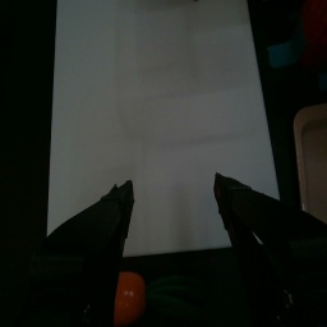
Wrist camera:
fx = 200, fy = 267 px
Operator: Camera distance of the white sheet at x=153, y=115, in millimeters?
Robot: 243 millimeters from the camera.
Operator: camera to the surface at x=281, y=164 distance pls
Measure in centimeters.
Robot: The camera is 21 centimeters from the surface at x=281, y=164.
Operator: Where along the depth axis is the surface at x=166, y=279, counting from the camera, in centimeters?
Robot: Close to 20 centimeters.
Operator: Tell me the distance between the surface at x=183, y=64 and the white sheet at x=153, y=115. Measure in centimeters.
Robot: My estimate is 6 centimeters.
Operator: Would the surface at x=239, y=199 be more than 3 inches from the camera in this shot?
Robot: yes
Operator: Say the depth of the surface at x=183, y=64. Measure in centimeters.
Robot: The depth is 25 centimeters.
